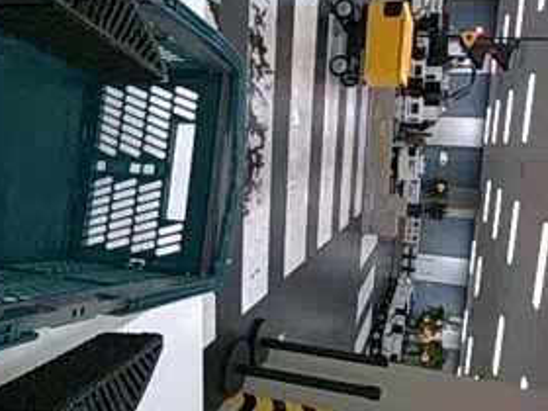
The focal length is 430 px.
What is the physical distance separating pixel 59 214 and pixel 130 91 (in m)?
0.130

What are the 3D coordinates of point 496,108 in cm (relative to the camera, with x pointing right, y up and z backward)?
(616.2, 270.2, -1111.7)

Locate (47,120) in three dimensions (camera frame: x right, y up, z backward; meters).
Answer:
(-0.192, 0.073, -0.389)

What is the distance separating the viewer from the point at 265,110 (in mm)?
2697

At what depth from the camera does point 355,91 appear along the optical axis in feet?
17.076

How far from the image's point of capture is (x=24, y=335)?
21.3 cm

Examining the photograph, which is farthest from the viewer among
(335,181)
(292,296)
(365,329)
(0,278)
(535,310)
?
(365,329)

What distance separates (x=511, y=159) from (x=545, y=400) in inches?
284.94

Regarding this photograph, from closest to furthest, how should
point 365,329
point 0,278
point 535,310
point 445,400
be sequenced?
point 0,278 < point 445,400 < point 535,310 < point 365,329

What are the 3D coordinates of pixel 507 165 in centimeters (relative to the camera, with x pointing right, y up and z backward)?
(523.7, 90.4, -894.1)

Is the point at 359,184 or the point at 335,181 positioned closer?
the point at 335,181

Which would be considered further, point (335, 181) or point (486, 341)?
point (486, 341)

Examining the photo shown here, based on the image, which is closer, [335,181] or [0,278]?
[0,278]

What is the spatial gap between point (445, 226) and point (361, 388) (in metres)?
12.410

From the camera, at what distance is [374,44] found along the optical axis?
3.854 meters

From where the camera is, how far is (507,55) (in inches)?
214.74

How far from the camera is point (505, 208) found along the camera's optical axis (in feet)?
28.410

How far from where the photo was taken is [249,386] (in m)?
2.655

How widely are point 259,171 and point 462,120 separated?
12.241 meters

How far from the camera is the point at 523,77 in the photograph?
26.521 feet

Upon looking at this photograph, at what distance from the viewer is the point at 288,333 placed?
359.3 cm

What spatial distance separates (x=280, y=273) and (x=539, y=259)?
441.0cm

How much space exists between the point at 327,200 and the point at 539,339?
12.121 ft
